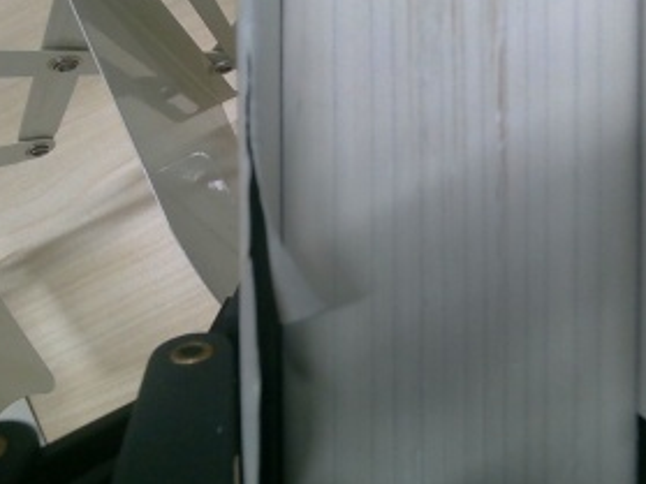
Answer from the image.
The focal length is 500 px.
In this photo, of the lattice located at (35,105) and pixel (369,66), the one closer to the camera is pixel (369,66).
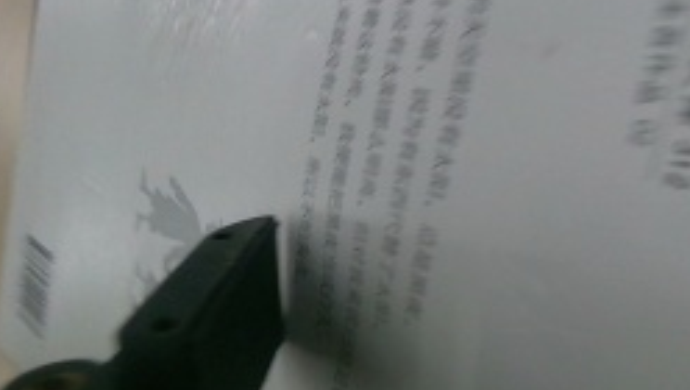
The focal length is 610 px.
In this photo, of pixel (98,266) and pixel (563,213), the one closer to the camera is pixel (563,213).
